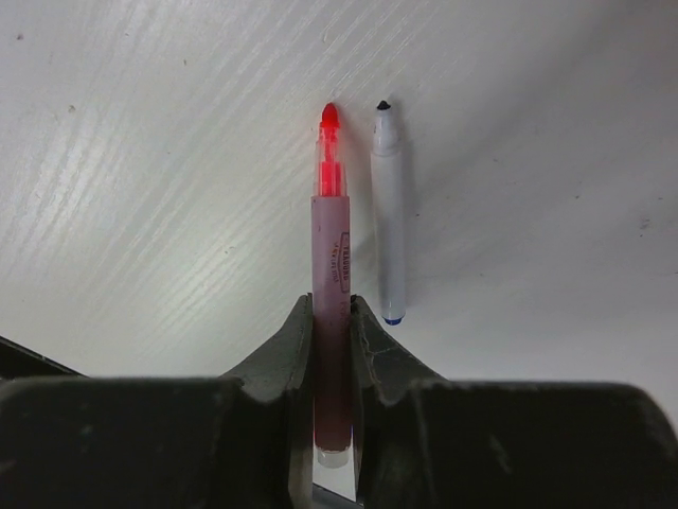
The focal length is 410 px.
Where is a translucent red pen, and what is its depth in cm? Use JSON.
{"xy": [331, 255], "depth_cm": 11.4}
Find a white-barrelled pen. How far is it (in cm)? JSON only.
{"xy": [387, 148], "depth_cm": 11.3}
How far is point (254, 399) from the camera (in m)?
0.042
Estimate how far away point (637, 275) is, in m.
0.137
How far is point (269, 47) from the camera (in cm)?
10.6
